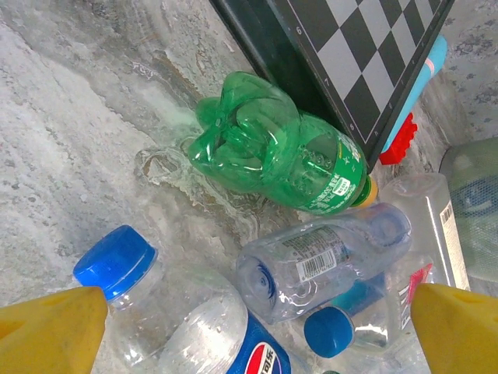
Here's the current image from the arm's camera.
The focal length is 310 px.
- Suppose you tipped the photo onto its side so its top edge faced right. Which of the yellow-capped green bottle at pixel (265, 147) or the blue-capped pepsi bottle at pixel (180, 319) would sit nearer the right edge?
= the yellow-capped green bottle
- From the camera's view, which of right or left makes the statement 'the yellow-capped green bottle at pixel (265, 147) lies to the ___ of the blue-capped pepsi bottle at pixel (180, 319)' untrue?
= left
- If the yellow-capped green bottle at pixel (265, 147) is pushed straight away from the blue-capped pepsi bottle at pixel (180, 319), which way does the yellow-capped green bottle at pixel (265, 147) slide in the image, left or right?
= right
